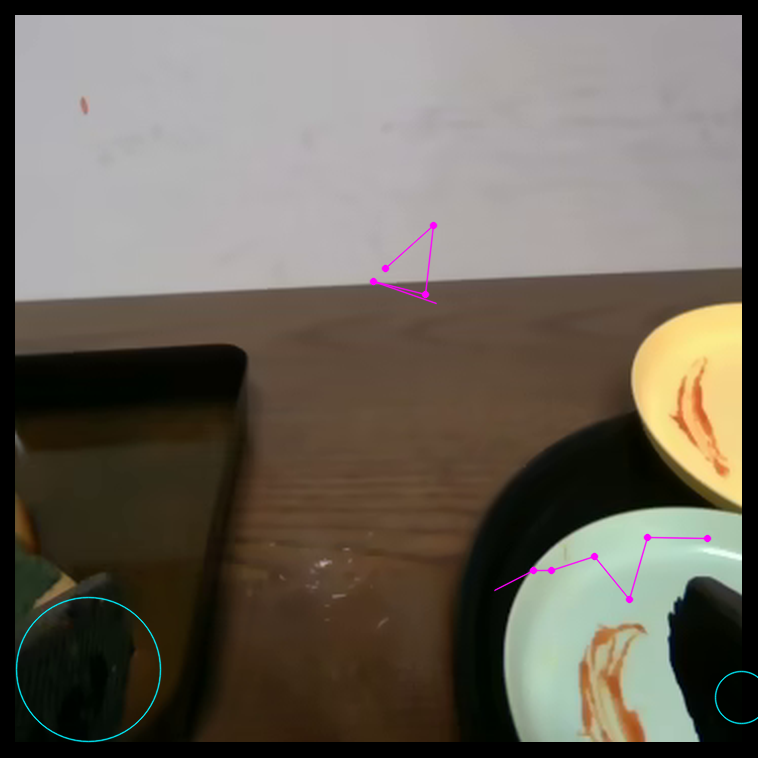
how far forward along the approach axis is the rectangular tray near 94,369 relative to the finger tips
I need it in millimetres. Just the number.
311
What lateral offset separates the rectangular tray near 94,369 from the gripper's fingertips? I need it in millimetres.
left: 198
